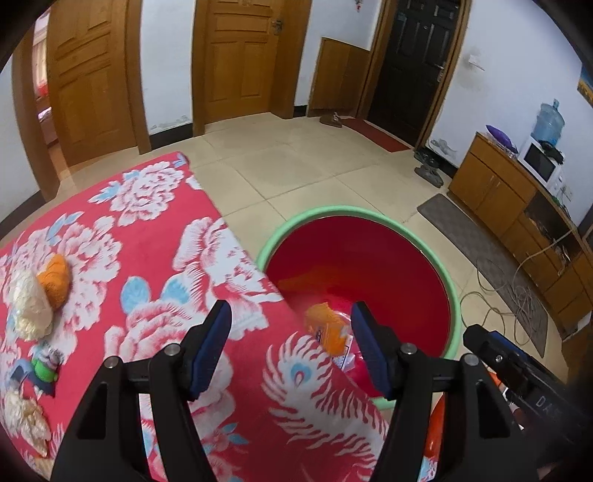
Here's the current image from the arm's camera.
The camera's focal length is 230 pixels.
Question: which is deeper the spot at (300, 367) or the spot at (271, 299)
Reply in plain English.
Answer: The spot at (271, 299), it's more distant.

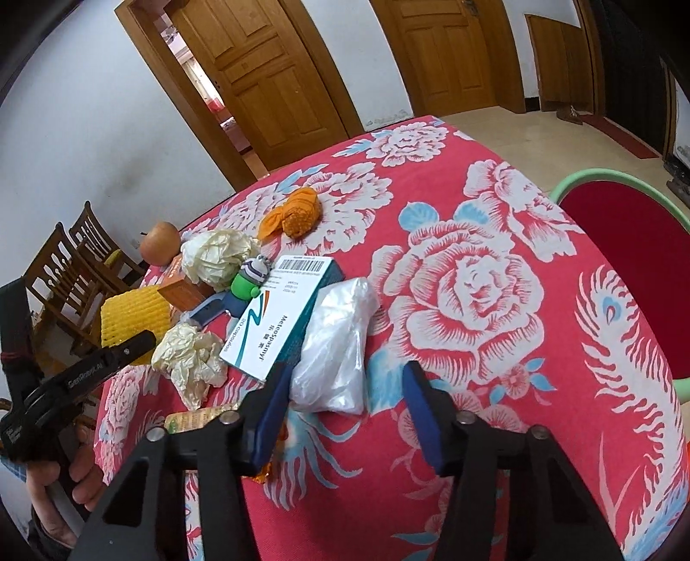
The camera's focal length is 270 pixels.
Question: which is deeper the spot at (267, 139) or the spot at (164, 353)
Reply in plain English.
Answer: The spot at (267, 139), it's more distant.

